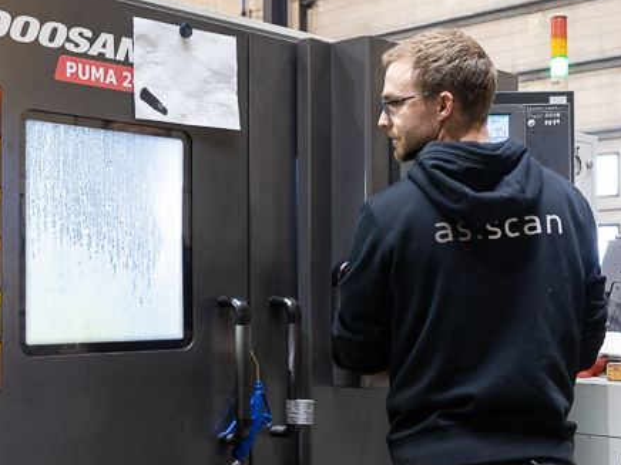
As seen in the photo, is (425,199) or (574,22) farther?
(574,22)

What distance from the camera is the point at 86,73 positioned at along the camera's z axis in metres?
1.65

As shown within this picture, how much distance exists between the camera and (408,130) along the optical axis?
153 centimetres

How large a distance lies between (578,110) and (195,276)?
12.2 feet

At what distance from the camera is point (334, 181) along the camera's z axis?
2024 mm

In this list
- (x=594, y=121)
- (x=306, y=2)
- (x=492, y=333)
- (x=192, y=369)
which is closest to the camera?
(x=492, y=333)

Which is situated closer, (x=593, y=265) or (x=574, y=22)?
(x=593, y=265)

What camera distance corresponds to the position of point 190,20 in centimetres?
182

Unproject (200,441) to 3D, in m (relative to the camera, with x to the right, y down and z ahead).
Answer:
(-0.22, 0.42, 1.80)

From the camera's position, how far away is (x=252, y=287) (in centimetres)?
191

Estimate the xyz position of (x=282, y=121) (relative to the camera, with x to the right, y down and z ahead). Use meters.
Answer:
(-0.06, -0.24, 1.99)

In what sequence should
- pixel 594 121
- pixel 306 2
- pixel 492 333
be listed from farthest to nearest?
pixel 306 2
pixel 594 121
pixel 492 333

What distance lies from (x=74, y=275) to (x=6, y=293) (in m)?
0.15

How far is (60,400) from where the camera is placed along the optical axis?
1.58 meters

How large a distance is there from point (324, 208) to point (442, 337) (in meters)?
0.68

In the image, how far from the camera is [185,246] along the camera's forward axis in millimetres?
1795

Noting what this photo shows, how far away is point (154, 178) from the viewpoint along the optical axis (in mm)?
1755

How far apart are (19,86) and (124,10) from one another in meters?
0.28

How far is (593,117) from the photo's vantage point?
4.97m

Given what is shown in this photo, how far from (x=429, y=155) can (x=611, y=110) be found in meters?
3.77

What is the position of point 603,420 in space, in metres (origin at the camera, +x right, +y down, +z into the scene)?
(0.65, 0.42, 2.03)

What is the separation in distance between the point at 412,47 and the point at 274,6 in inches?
181

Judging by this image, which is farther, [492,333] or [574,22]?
[574,22]
